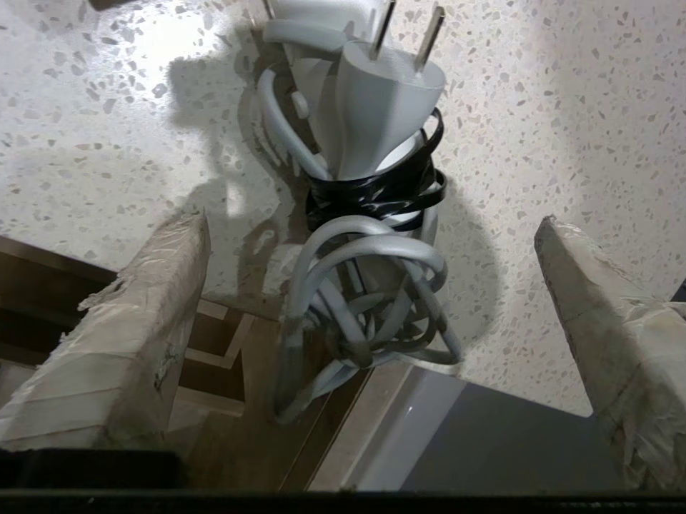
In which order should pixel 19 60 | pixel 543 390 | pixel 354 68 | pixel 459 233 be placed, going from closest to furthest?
pixel 354 68
pixel 19 60
pixel 459 233
pixel 543 390

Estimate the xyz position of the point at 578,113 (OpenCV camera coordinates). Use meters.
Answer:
(0.108, -0.067, 0.213)

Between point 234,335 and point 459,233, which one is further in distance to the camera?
point 234,335

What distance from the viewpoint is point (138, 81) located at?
0.167 metres

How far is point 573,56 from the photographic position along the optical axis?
203 mm

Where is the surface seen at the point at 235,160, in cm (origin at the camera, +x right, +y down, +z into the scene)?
(-4.4, -3.9, 18.6)

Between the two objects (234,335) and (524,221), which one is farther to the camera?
(234,335)

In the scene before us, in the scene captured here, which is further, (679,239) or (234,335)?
(234,335)

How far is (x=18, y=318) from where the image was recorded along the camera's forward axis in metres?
0.614

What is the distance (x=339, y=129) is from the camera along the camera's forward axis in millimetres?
143

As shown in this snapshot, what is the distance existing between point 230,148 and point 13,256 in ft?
2.283

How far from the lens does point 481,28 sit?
18.9 centimetres

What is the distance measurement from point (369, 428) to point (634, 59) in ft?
1.607

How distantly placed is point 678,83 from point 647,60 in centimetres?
2.3

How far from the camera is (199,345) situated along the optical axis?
0.739 m

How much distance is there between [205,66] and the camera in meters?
0.171

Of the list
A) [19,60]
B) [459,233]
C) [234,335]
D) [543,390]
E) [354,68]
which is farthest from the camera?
[234,335]

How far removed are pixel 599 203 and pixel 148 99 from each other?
0.214 m

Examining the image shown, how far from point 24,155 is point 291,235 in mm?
104

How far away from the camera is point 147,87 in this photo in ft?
0.553

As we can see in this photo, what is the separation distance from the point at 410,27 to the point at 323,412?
0.536 m

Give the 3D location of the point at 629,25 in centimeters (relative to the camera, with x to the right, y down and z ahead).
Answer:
(12.7, -10.3, 20.5)

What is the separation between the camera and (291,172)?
193mm
